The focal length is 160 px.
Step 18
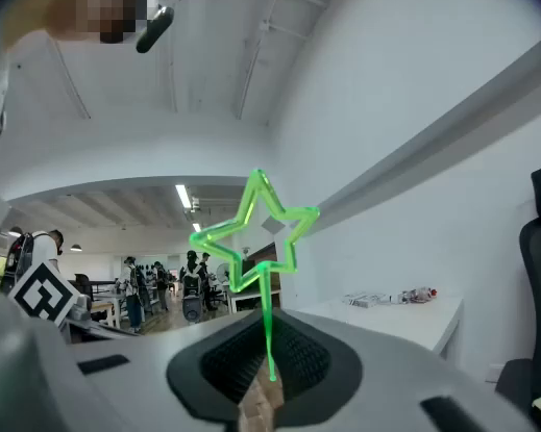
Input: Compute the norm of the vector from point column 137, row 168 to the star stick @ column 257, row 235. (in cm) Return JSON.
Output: {"result_cm": 229}
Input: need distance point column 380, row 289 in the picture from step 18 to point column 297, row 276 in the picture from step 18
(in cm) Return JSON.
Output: {"result_cm": 84}
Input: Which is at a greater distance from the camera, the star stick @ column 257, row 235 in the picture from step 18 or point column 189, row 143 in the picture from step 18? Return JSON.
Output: {"result": "star stick @ column 257, row 235 in the picture from step 18"}
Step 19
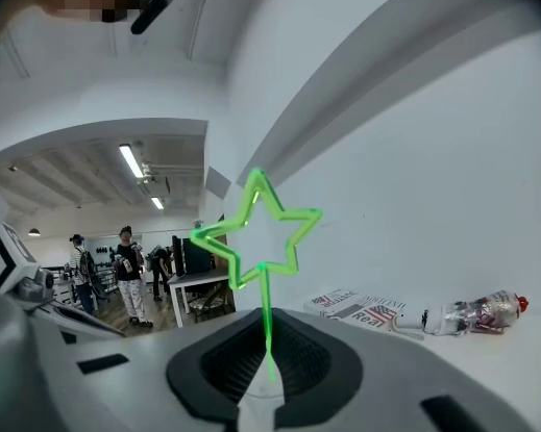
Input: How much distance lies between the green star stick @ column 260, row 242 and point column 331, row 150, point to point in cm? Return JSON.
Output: {"result_cm": 74}
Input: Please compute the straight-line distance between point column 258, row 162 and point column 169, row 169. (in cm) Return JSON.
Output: {"result_cm": 303}
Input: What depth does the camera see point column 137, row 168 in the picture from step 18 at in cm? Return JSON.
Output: {"result_cm": 147}
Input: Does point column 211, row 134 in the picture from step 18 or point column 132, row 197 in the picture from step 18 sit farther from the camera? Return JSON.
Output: {"result": "point column 132, row 197 in the picture from step 18"}
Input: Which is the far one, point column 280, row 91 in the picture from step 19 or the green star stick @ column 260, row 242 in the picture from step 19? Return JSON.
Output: {"result": "green star stick @ column 260, row 242 in the picture from step 19"}
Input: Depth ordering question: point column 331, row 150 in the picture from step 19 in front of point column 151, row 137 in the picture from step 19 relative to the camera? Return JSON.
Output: {"result": true}
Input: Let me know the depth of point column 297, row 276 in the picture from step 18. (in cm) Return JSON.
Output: {"result_cm": 151}
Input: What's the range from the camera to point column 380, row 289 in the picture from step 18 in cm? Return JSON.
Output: {"result_cm": 80}
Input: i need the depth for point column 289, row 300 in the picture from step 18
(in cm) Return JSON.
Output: {"result_cm": 156}
